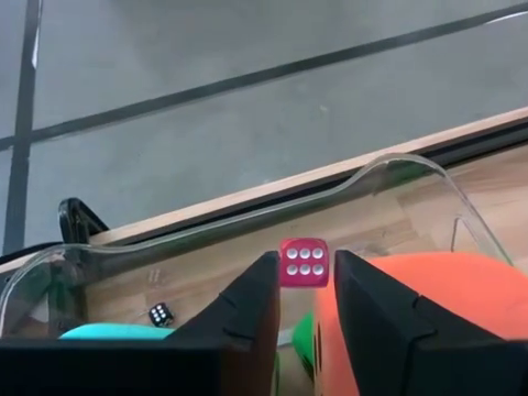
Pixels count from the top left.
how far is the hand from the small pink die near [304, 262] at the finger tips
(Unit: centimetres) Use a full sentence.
From the fingertips, the distance to the small pink die near [304, 262] comes to 0.6 centimetres.
